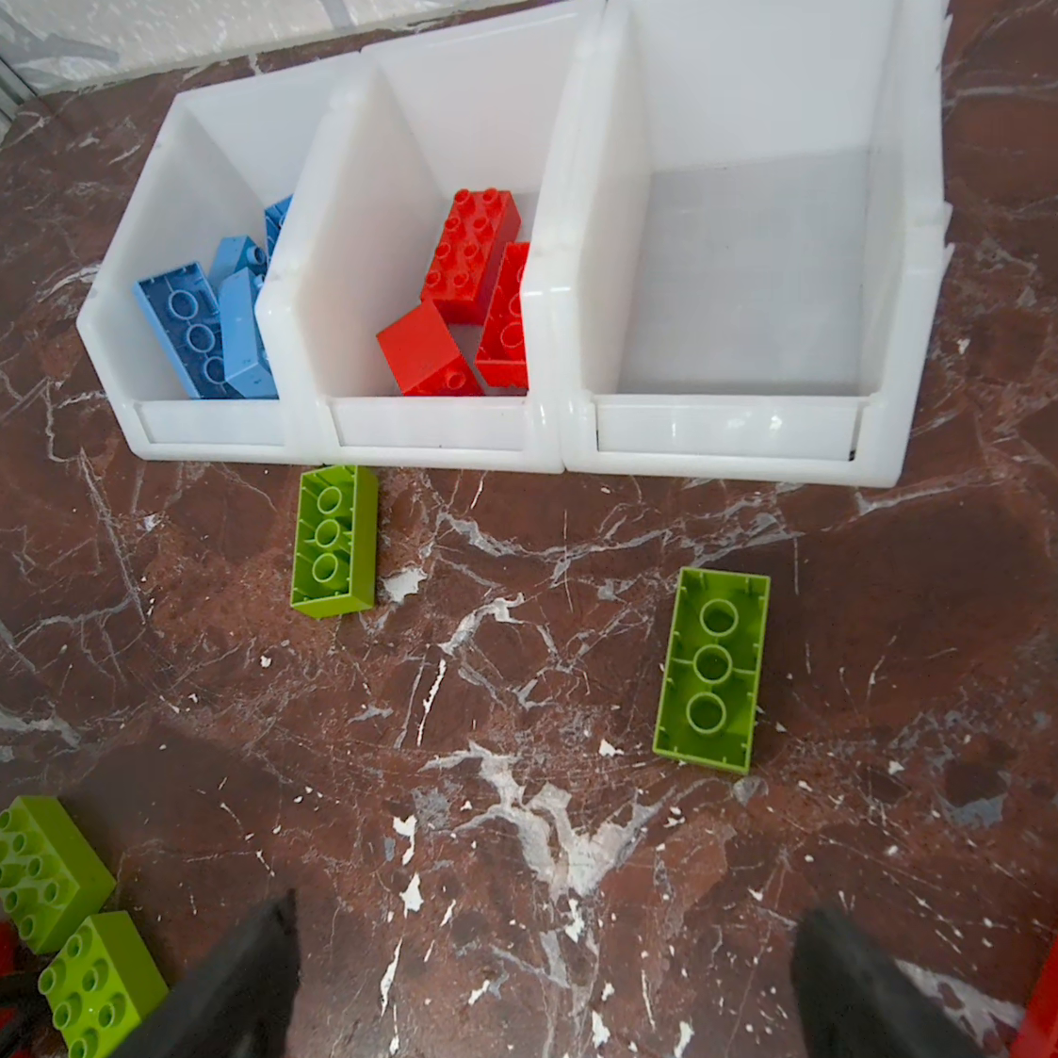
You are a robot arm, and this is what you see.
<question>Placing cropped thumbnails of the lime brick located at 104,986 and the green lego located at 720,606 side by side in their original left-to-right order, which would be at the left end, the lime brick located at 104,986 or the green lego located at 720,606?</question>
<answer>the lime brick</answer>
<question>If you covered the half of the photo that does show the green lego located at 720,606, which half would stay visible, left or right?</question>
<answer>left</answer>
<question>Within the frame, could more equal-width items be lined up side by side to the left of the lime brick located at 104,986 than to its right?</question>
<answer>no</answer>
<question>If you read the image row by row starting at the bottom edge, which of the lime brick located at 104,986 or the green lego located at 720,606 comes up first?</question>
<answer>the lime brick</answer>
